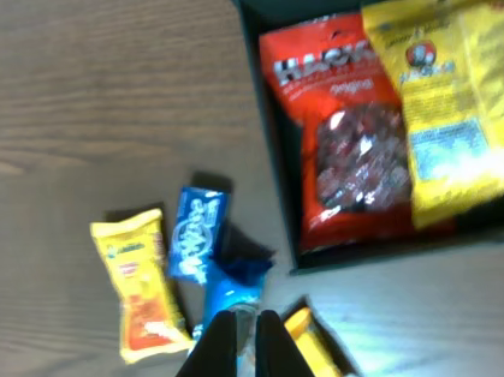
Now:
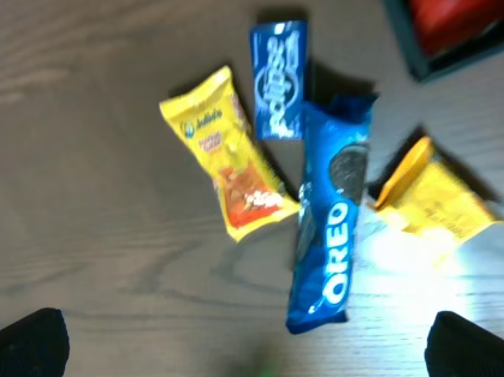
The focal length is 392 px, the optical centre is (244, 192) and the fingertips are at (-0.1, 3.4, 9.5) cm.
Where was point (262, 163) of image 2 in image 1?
[168, 298]
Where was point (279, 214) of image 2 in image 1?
[172, 347]
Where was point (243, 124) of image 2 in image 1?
[160, 259]
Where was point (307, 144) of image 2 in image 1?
[206, 293]
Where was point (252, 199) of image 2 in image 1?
[150, 328]
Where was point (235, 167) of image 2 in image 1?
[143, 295]
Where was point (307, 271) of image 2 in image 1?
out of view
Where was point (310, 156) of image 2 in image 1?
[206, 304]
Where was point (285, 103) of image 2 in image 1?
[197, 252]
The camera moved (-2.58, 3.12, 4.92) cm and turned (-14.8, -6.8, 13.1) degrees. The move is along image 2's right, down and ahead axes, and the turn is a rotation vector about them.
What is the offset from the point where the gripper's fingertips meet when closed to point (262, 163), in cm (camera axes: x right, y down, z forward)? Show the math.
Same point in image 1: (168, 298)
Lens distortion: small
Corrected for the turn = (168, 298) rotated by (14.8, 6.8, -13.1) degrees = (231, 203)
Shift in y = 203 − 163 = 40 px
Pixels from centre = 203 − 192 = 11 px
Depth = (focal length × move down − pixels from centre × move ahead) / shift = (392 × 3.12 − 11 × 4.92) / 40 = (1223.04 − 54.12) / 40 = 1168.92 / 40 = 29.2 cm
Right of the camera = (x − centre x) × depth / focal length = (262 − 244) × 29.2 / 392 = 1.3 cm
Down from the camera = (y − centre y) × depth / focal length = (163 − 192) × 29.2 / 392 = -2.2 cm
From the fingertips = (right, down, depth) − fingertips = (1.3, -2.2, 29.2) − (-0.1, 3.4, 9.5) = (1.4, -5.6, 19.7) cm
If I closed now, would that point be between the fingertips? no
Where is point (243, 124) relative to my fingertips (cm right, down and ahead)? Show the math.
Same point in image 1: (160, 259)
Lens distortion: small
Corrected for the turn = (160, 259) rotated by (14.8, 6.8, -13.1) degrees = (214, 169)
Shift in y = 169 − 124 = 45 px
Pixels from centre = 169 − 192 = -23 px
Depth = (focal length × move down − pixels from centre × move ahead) / shift = (392 × 3.12 − (-23) × 4.92) / 45 = (1223.04 − (-113.16)) / 45 = 1336.2 / 45 = 29.7 cm
Right of the camera = (x − centre x) × depth / focal length = (243 − 244) × 29.7 / 392 = -0.1 cm
Down from the camera = (y − centre y) × depth / focal length = (124 − 192) × 29.7 / 392 = -5.2 cm
From the fingertips = (right, down, depth) − fingertips = (-0.1, -5.2, 29.7) − (-0.1, 3.4, 9.5) = (0.0, -8.6, 20.2) cm
If I closed now, would that point be between the fingertips? no
